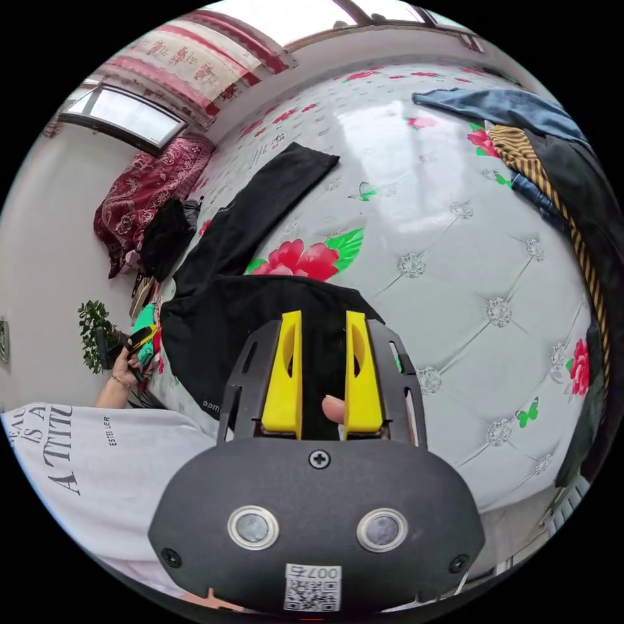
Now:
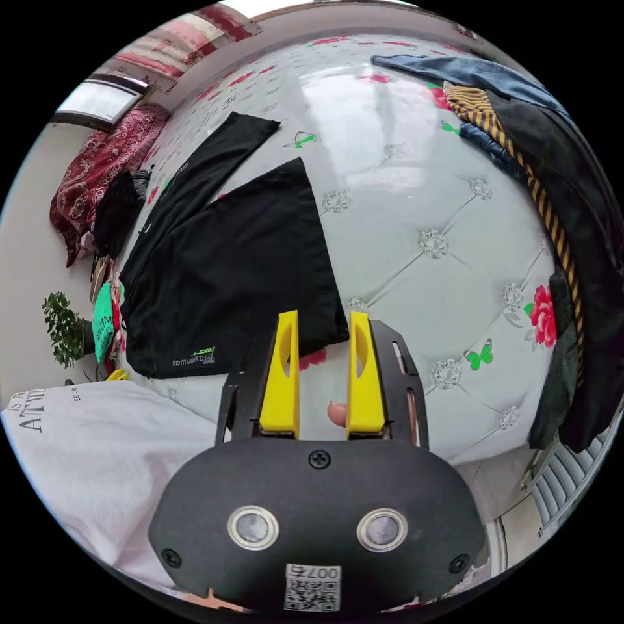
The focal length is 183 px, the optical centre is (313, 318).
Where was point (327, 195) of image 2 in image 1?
[401, 258]
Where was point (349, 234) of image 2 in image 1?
[424, 302]
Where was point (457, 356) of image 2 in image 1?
[509, 416]
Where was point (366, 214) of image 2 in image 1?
[439, 281]
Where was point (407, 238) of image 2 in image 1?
[476, 308]
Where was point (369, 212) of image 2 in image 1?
[442, 279]
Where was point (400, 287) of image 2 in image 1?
[469, 356]
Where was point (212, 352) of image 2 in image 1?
hidden
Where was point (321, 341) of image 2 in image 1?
hidden
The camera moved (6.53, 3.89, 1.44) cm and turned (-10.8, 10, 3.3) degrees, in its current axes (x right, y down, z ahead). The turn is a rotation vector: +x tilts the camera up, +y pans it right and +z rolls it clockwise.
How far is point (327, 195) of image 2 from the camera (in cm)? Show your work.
Same point in image 1: (401, 258)
Lens distortion: too large to triangulate
Depth: about 25.0 cm
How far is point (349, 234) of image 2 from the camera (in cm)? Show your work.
Same point in image 1: (424, 302)
Lens distortion: too large to triangulate
Depth: about 24.0 cm
